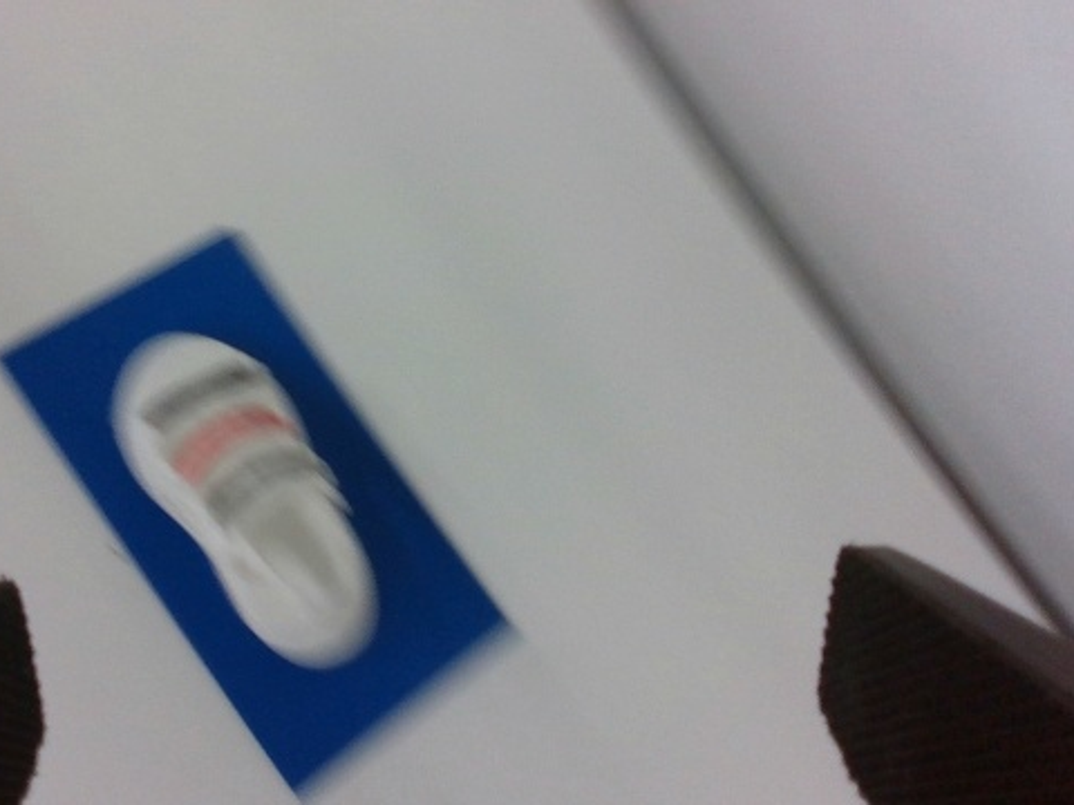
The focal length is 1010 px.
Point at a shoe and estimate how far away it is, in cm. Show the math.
Position in the image: (222, 459)
Endpoints: (196, 539), (312, 452)
Size in the image = sqrt((312 - 196)^2 + (539 - 452)^2) = 145 px
Physical size ≈ 5.0 cm
Depth = focal length * physical size / size in the image = 1010 * 5.0 / 145 = 34.8 cm
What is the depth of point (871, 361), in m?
0.536
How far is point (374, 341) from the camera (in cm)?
42.1
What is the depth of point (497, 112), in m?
0.461
